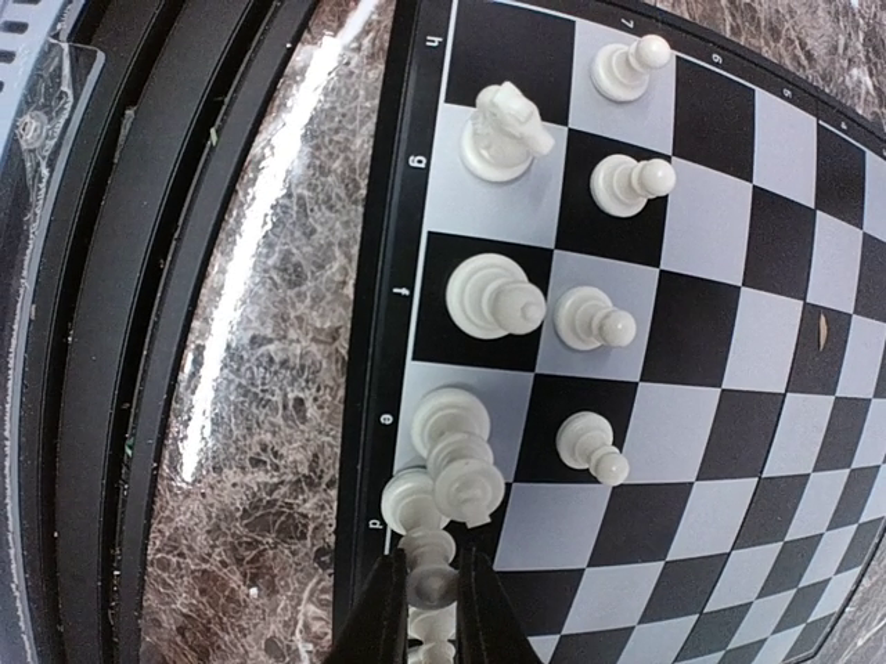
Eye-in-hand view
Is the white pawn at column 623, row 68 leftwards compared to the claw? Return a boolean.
false
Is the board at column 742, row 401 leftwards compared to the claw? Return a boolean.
false
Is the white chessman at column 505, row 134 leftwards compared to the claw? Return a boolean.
false
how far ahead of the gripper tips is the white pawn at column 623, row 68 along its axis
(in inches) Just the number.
2.1
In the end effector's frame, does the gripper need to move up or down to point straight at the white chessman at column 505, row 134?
up
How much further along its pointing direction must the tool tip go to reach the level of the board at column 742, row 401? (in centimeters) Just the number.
4.4
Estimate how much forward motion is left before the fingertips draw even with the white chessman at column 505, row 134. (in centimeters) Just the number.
3.1
